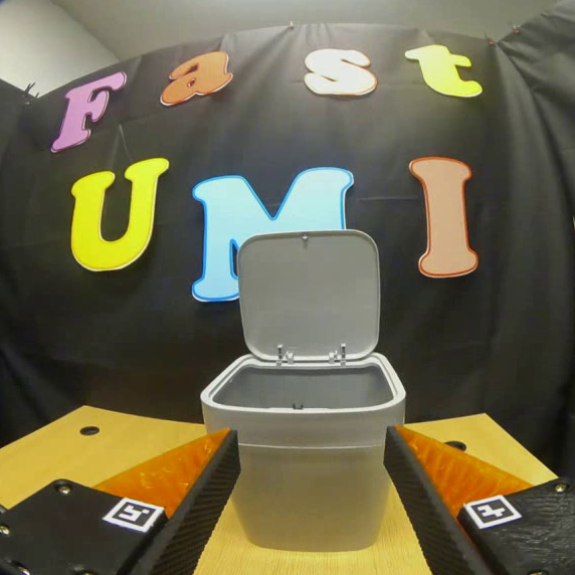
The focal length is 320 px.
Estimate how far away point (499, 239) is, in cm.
63.8
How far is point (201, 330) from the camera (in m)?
0.664
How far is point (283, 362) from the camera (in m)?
0.441
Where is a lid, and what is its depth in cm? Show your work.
Location: (305, 269)
Opposite edges: (239, 299), (379, 293)
Size in the image = √((379 - 239)² + (299 - 293)²) = 140 px
True size ≈ 18.8 cm
Depth = focal length × true size / size in the image = 320 × 18.8 / 140 = 43.0 cm
